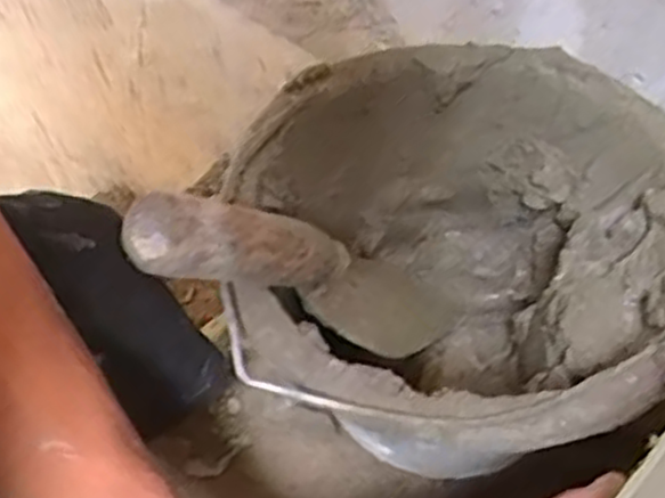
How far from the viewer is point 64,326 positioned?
0.359 m

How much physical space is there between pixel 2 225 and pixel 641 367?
10.95 inches

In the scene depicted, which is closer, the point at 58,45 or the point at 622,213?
the point at 622,213

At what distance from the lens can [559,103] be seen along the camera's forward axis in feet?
1.682

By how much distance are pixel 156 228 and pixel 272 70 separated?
0.552 metres

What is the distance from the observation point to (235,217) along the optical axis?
1.154ft

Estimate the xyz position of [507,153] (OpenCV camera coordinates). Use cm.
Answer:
(10.9, -6.0, 54.6)

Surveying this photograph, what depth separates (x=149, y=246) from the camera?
1.081ft

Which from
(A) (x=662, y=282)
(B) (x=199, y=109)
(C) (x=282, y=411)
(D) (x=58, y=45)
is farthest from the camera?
(D) (x=58, y=45)

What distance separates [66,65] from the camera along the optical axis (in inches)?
47.36

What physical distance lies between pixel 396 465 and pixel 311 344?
0.540ft

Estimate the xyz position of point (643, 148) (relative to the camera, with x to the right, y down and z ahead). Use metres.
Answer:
(0.170, -0.055, 0.478)

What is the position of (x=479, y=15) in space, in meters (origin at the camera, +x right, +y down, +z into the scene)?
(0.109, -0.173, 0.648)

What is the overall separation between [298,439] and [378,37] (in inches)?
13.72

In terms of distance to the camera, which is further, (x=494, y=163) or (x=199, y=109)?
(x=199, y=109)

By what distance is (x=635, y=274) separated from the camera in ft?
1.460

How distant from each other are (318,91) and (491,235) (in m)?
0.155

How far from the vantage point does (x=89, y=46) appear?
110.1 cm

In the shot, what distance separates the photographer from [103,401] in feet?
1.138

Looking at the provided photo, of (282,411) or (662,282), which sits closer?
(662,282)

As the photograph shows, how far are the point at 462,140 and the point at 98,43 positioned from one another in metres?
0.664

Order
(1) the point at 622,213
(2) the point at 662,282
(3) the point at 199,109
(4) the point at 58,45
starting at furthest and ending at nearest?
(4) the point at 58,45 > (3) the point at 199,109 > (1) the point at 622,213 > (2) the point at 662,282

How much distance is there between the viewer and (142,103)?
1.099 meters
